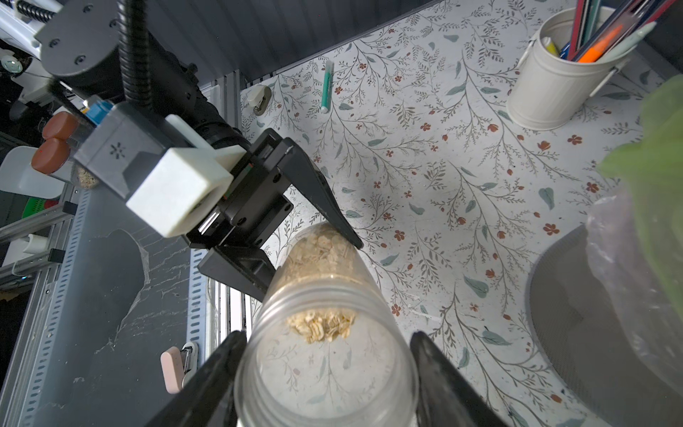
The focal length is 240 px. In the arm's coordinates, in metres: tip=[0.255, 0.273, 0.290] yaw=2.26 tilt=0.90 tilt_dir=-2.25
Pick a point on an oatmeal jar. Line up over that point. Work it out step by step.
Oatmeal jar: at (309, 374)
Where the gripper would land: (332, 346)
Gap right in the picture ≈ -0.007 m
Gap up in the picture ≈ -0.008 m
Picture right, in the arm's axes = (cos(yaw), sin(yaw)) = (cos(2.26), sin(2.26)) = (-0.636, 0.772)
Picture up, in the arm's axes = (-sin(yaw), cos(yaw)) = (-0.772, -0.636)
Move = gap right × picture right + gap up × picture up = -0.007 × (-0.636, 0.772) + (-0.008) × (-0.772, -0.636) = (0.011, 0.000) m
New position = tip + move = (0.255, 0.273) + (0.011, 0.000) = (0.266, 0.273) m
Length of the move = √(0.011² + 0.000²) = 0.011 m
Lined up before the move (within 0.02 m)? 0.011 < 0.02, so yes
